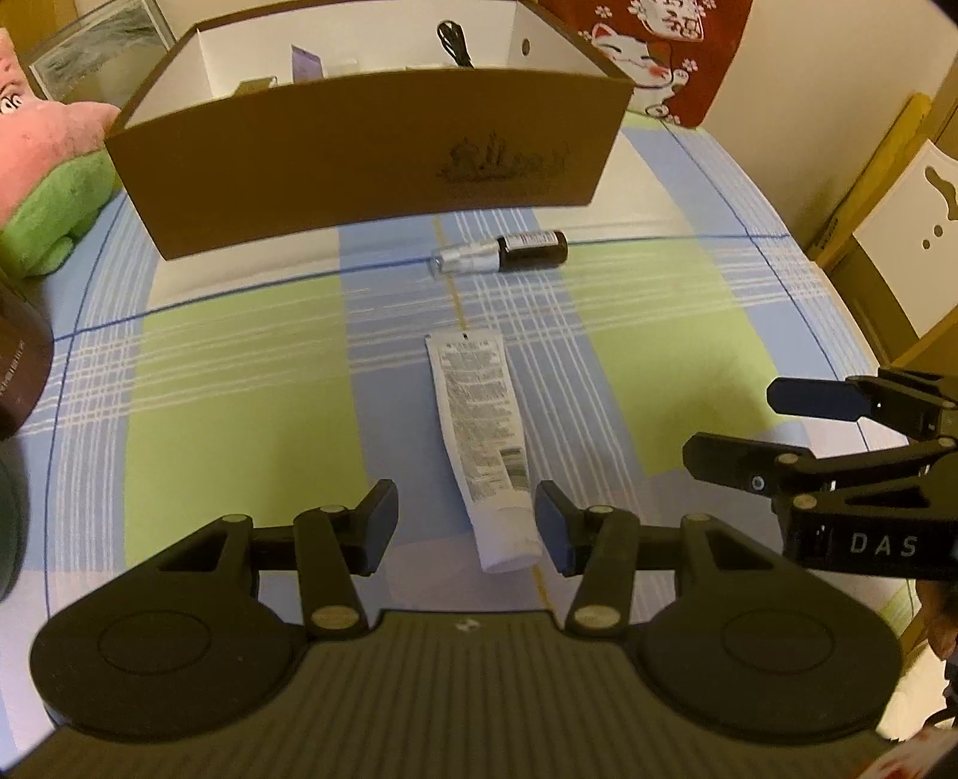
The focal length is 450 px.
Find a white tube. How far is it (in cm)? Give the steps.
Position in the image: (480, 420)
Edge pixels: (449, 456), (524, 443)
Size in pixels = √((524 - 449)² + (456 - 443)²) = 76 px
True size ≈ 3.8 cm
Distance from the camera = focal length × true size / size in pixels = 450 × 3.8 / 76 = 22.5 cm
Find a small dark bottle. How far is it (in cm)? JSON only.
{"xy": [540, 250], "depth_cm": 28.0}
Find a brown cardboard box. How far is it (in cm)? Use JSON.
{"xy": [214, 169], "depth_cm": 22.2}
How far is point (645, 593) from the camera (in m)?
0.195
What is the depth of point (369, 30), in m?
0.345
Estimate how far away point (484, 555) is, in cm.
18.6
